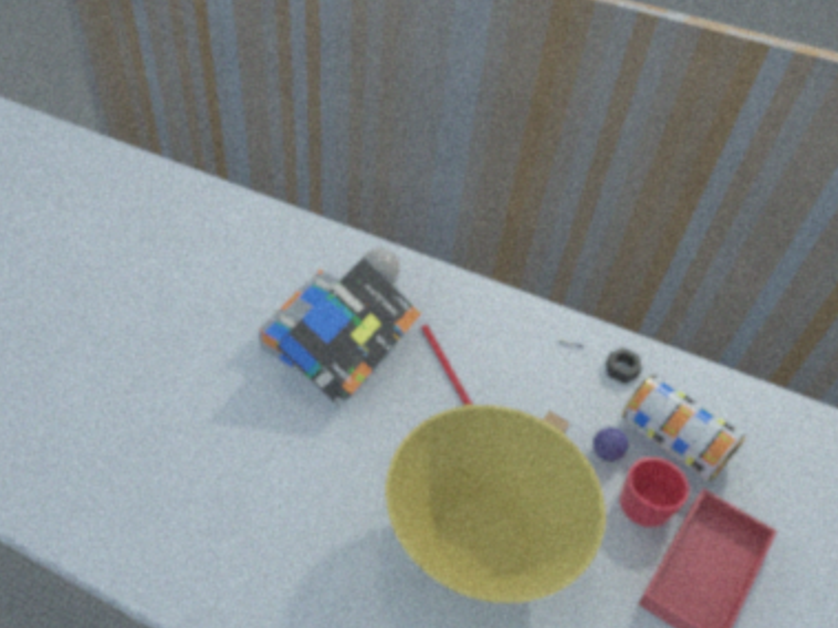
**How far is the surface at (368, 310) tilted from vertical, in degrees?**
64°

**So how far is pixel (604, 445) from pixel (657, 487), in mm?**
76 millimetres

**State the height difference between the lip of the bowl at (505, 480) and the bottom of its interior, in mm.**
101 millimetres

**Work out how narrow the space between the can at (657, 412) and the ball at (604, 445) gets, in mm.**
19 millimetres

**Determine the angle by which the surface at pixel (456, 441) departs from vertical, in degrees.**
29°

